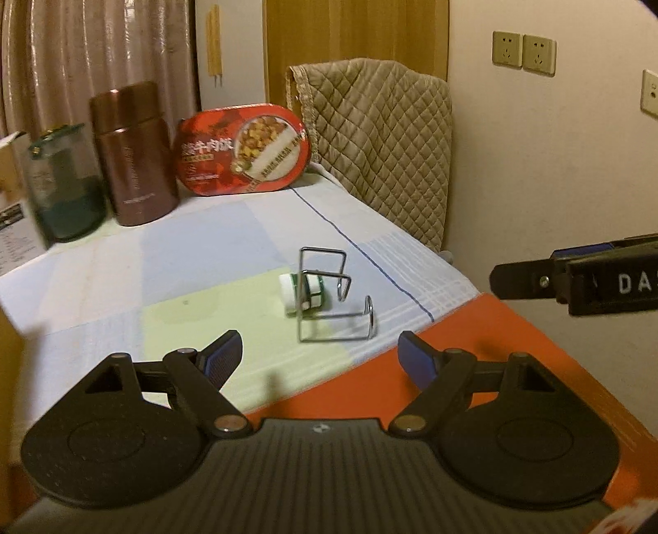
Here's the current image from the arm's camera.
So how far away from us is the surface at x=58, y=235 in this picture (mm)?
334 mm
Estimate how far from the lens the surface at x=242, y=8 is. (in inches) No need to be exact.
19 in
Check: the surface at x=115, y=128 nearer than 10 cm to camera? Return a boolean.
false
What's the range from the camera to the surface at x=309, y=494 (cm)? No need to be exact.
4 cm
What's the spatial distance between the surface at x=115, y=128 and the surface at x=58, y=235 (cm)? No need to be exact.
19 cm
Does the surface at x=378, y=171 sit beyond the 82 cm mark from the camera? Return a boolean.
false
